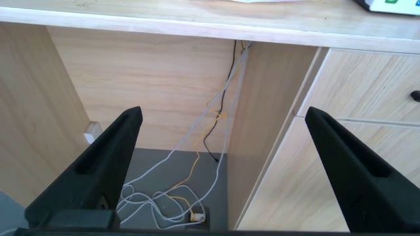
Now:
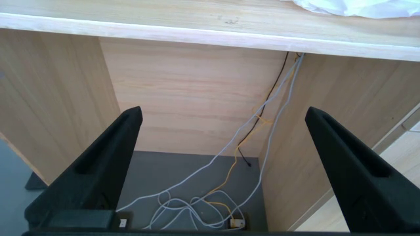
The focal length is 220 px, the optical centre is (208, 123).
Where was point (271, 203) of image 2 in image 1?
[230, 198]
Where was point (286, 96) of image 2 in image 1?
[240, 89]
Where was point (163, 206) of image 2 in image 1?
[125, 200]
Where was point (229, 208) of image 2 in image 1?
[188, 202]
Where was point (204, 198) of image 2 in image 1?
[167, 193]
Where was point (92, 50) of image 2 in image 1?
[40, 43]
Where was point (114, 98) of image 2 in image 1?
[73, 92]
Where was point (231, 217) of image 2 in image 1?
[191, 211]
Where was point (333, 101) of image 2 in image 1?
[262, 92]
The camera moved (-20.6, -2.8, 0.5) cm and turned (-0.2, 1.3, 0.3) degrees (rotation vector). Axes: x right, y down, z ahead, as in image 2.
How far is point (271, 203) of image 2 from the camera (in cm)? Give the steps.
Match in image 1: (230, 198)
Lens distortion: small
With the camera's turn undone = (230, 198) rotated by (0.2, -1.3, -0.3) degrees = (225, 197)
Disparity in x = 225 − 271 = -46 px
Pixels from centre = 225 − 208 = 17 px
Depth = (focal length × move right − pixels from centre × move ahead) ÷ disparity = (220 × (-20.6) − 17 × 0.5) ÷ (-46) = (-4532 − 8.5) ÷ (-46) = -4540.5 ÷ (-46) = 98.7 cm
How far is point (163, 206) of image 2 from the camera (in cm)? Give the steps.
Match in image 1: (125, 200)
Lens distortion: small
With the camera's turn undone = (125, 200) rotated by (0.2, -1.3, -0.3) degrees = (120, 200)
Disparity in x = 120 − 163 = -43 px
Pixels from centre = 120 − 208 = -88 px
Depth = (focal length × move right − pixels from centre × move ahead) ÷ disparity = (220 × (-20.6) − (-88) × 0.5) ÷ (-43) = (-4532 − (-44)) ÷ (-43) = -4488 ÷ (-43) = 104.4 cm
